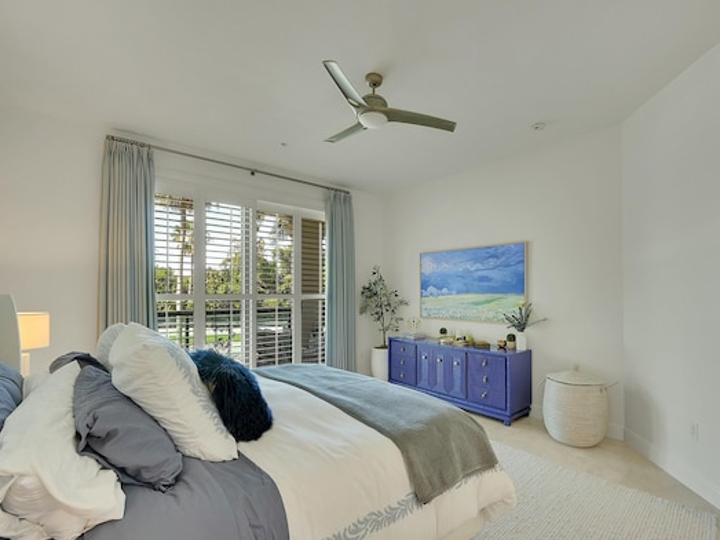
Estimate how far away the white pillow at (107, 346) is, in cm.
175.6
